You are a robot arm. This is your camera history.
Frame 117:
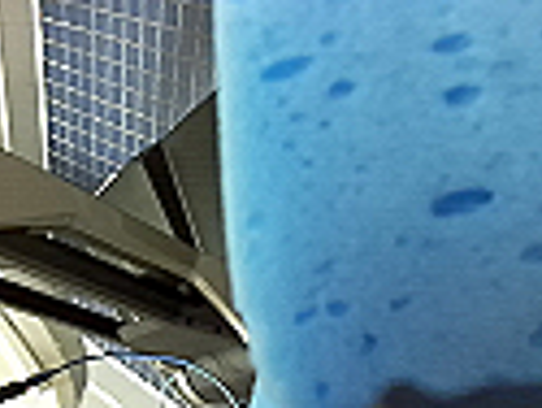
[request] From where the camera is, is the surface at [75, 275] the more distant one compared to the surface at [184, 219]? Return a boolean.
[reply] false
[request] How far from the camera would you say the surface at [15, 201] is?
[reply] 27 cm
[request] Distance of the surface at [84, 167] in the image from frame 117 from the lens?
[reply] 111 cm
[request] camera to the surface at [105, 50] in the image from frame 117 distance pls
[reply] 92 cm
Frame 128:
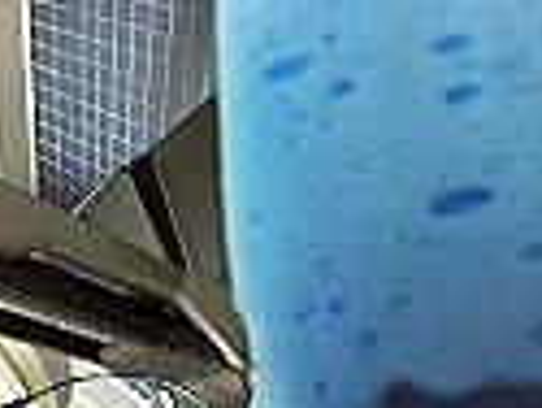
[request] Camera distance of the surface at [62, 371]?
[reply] 68 cm
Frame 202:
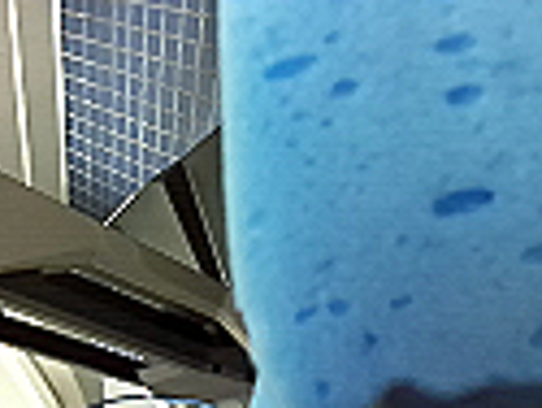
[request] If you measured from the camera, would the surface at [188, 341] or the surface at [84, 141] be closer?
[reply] the surface at [188, 341]
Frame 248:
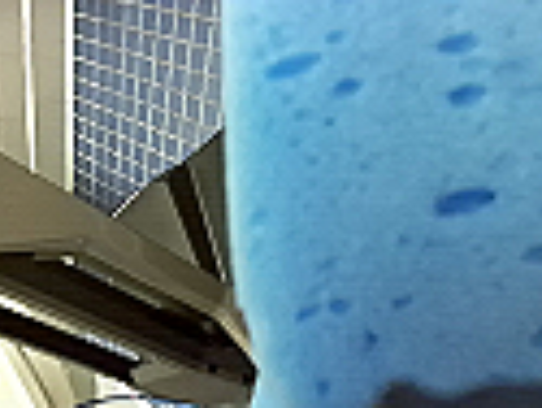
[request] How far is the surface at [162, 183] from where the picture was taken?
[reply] 54 cm
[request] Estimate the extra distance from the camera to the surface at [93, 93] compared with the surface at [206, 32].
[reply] 25 cm
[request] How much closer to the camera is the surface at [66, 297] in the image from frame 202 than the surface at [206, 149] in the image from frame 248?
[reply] 29 cm
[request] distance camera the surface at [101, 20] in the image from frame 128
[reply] 86 cm
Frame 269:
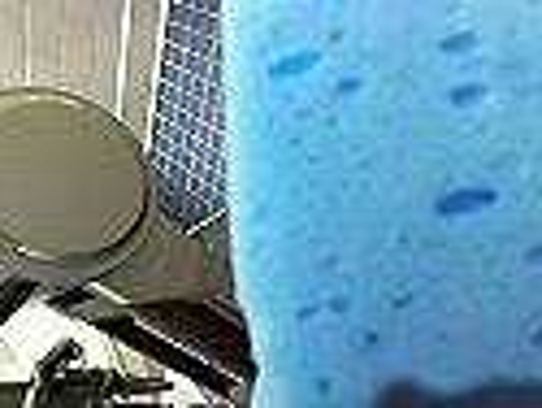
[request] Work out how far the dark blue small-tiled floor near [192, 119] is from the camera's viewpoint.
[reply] 107 cm
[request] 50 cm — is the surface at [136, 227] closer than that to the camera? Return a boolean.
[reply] true
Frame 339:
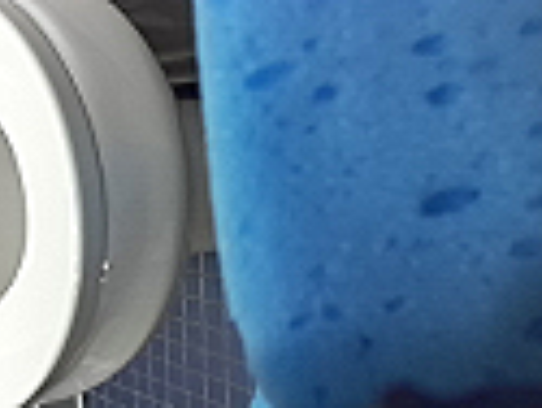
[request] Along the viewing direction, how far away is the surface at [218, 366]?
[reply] 75 cm
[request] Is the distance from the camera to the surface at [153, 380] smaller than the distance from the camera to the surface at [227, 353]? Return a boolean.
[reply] false
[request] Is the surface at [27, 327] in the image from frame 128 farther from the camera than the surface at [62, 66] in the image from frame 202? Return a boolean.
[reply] false
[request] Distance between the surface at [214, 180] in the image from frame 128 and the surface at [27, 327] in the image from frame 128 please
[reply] 26 cm
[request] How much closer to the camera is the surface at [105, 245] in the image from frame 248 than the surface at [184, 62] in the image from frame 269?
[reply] 78 cm
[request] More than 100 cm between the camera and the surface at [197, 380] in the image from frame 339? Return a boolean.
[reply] false
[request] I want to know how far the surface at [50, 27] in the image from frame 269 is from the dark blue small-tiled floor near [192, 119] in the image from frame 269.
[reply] 39 cm
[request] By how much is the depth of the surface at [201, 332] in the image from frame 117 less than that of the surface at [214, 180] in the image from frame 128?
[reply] 15 cm
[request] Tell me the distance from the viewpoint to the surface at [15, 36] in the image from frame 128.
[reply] 101 cm
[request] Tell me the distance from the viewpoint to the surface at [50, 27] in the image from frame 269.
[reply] 90 cm
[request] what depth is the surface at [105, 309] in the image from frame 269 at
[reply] 30 cm
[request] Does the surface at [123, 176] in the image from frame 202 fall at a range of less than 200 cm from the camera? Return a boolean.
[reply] true
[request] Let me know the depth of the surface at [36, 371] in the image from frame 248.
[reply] 59 cm
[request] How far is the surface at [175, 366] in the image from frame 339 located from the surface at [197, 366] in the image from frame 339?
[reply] 7 cm
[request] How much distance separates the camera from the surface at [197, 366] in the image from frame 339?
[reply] 79 cm
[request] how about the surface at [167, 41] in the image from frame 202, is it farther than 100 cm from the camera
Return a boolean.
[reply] false
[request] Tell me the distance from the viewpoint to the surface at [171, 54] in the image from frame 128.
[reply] 80 cm
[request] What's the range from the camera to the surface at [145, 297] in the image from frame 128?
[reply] 34 cm
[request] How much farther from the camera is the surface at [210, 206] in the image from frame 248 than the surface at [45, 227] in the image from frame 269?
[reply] 31 cm
